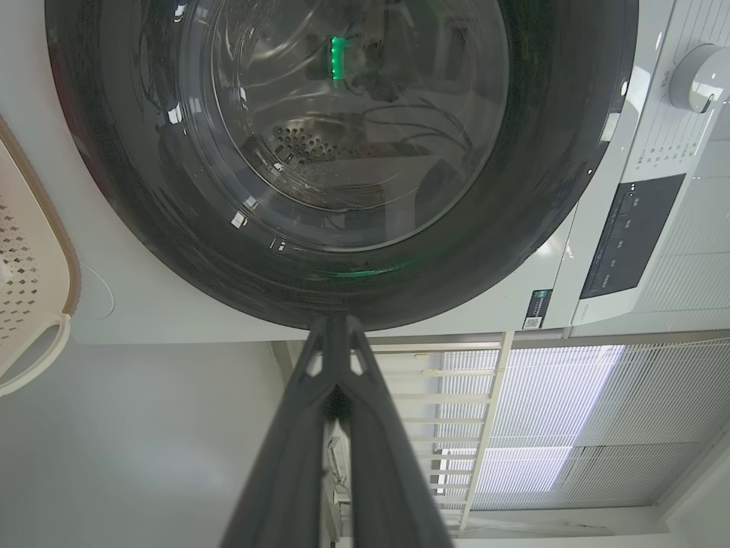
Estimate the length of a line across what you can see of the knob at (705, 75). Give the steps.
Physical size ~ 5.6 cm
Endpoints: (694, 111), (716, 45)
Size in pixels = sqrt((716 - 694)**2 + (111 - 45)**2) = 70 px
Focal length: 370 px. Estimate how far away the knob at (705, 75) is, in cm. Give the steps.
Depth = focal length * physical size / size in pixels = 370 * 5.6 / 70 = 29.6 cm
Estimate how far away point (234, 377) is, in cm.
128.2
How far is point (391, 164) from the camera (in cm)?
39.4
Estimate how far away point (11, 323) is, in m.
0.388
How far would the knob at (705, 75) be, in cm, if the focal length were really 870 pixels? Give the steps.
Depth = focal length * physical size / size in pixels = 870 * 5.6 / 70 = 69.6 cm
